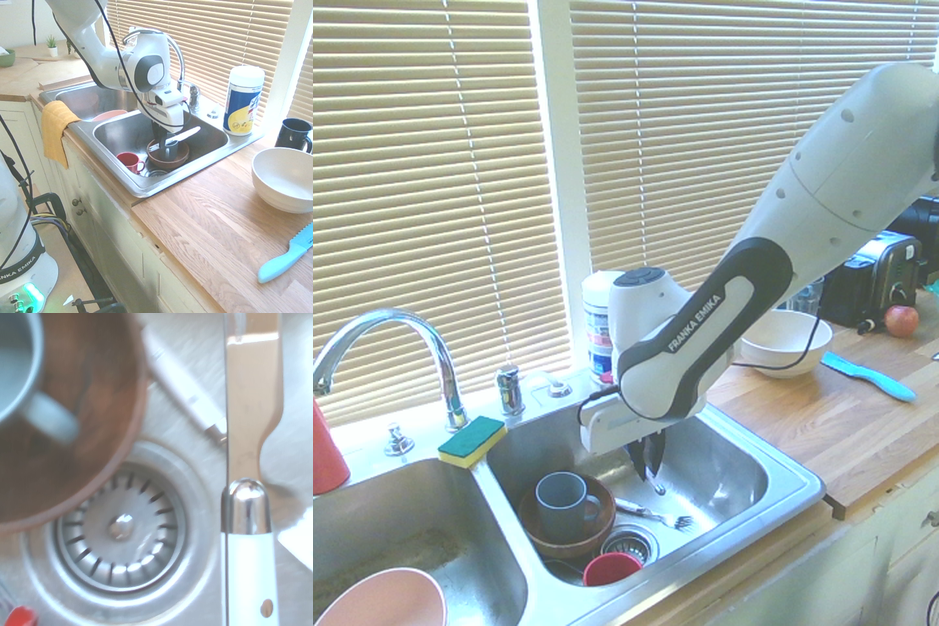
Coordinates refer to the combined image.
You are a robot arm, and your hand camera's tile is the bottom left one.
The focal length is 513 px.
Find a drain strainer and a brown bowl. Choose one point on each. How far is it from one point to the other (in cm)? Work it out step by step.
Drain strainer: pixel (121, 528), depth ≈ 32.0 cm
Brown bowl: pixel (92, 346), depth ≈ 31.6 cm
Offset across the image ≈ 11.5 cm
Depth offset = 32.0 - 31.6 = 0.4 cm
Distance = √(offset across the image² + depth offset²) = √(11.5² + 0.4²) = 11.5 cm
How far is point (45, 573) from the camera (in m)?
0.312
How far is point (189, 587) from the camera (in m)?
0.315
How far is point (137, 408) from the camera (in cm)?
27.3
